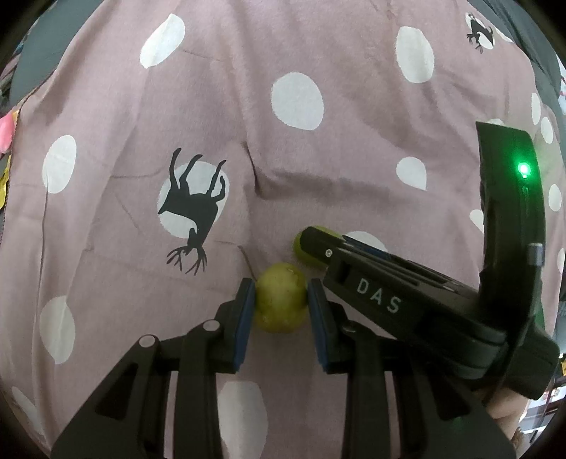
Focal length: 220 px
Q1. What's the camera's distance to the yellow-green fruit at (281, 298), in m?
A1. ~0.113 m

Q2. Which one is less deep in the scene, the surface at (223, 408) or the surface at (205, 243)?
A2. the surface at (223, 408)

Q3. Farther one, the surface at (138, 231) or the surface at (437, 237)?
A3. the surface at (437, 237)

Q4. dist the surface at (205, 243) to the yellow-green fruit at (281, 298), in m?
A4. ~0.083 m

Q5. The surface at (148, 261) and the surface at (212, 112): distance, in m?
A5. ~0.142 m

